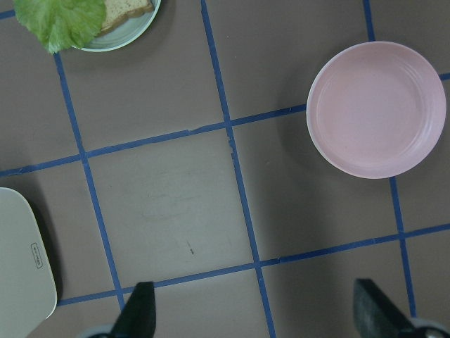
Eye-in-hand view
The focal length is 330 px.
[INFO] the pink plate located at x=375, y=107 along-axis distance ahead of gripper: 36.4 centimetres
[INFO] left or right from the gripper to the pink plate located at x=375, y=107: Right
